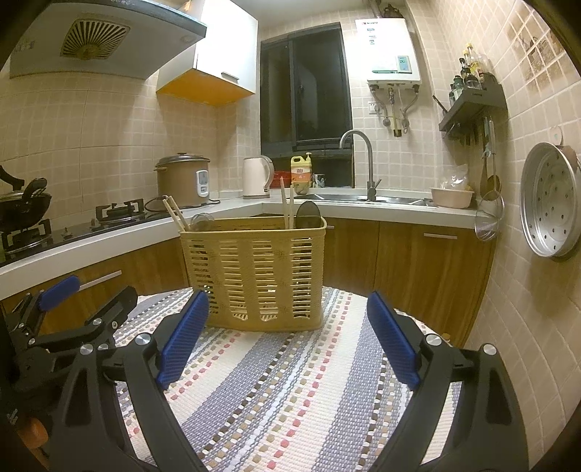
Farther one, pixel (239, 336) or pixel (470, 186)?
pixel (470, 186)

How much extra distance from the camera does pixel (323, 394) have compared with pixel (406, 350) in cm?
12.3

closer to camera: pixel (247, 423) or pixel (129, 352)?
pixel (129, 352)

Pixel (401, 345) — depth in cm?
7.1

How far from pixel (323, 394) is pixel (470, 186) in cm?
115.5

